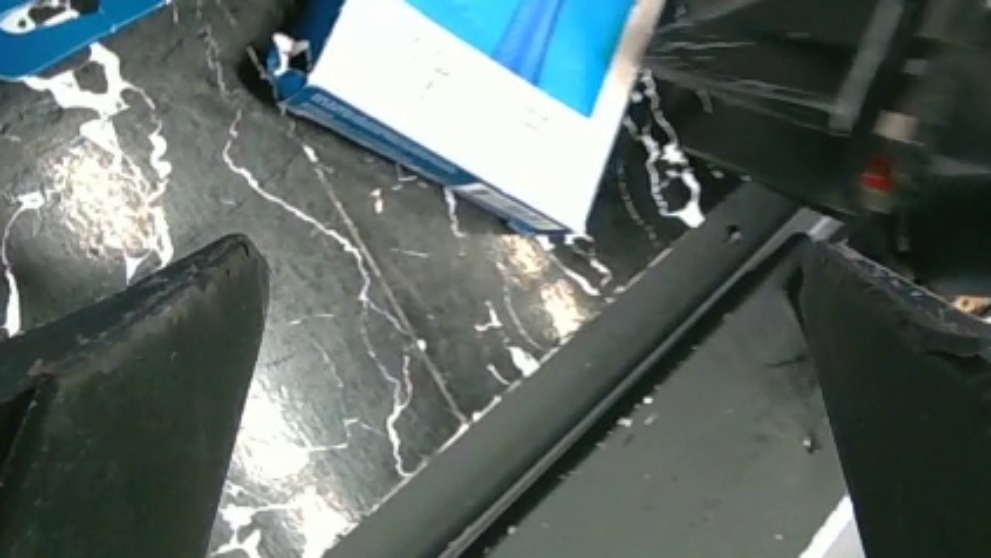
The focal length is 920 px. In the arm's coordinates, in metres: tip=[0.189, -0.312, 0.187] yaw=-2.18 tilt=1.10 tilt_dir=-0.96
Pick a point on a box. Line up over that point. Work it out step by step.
Box: pixel (479, 19)
Going straight down, the gripper lands at: (235, 255)
Gap right in the image ≈ 0.068 m
Gap up in the image ≈ 0.081 m
Image right, in the arm's axes = (cos(yaw), sin(yaw)) = (cos(-2.18), sin(-2.18)) = (-0.572, -0.820)
Image up, in the arm's axes = (-sin(yaw), cos(yaw)) = (0.820, -0.572)
Move = gap right × image right + gap up × image up = 0.068 × (-0.572, -0.820) + 0.081 × (0.820, -0.572) = (0.028, -0.102) m
Target = tip + move = (0.189, -0.312) + (0.028, -0.102) = (0.217, -0.414) m
Length of the move = √(0.028² + (-0.102)²) = 0.106 m
Lined up to begin with (within 0.02 m)? 0.106 ≥ 0.02, so no
